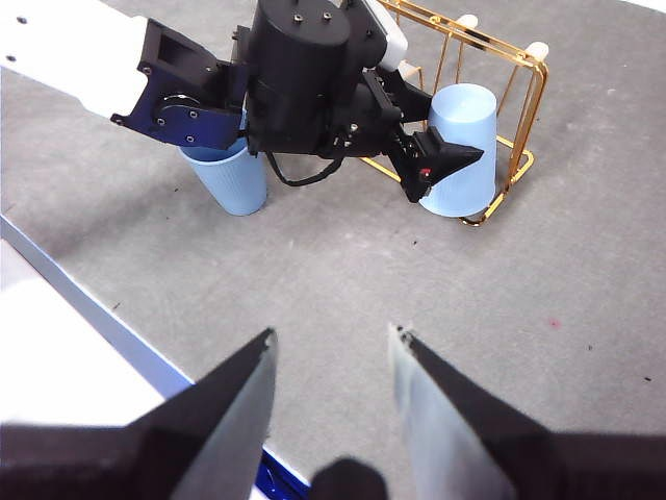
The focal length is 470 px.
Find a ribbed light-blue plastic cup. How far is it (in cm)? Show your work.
Location: (463, 108)
Endpoints: (456, 216), (468, 83)
Span in the image = sqrt((468 - 456)^2 + (216 - 83)^2) = 134 px
Actual span: about 12.5 cm
Distance from the camera = focal length * actual span / span in the image = 470 * 12.5 / 134 = 43.8 cm
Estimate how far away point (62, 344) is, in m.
0.489
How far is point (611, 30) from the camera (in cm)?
65.0
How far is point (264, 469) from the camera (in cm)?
41.5
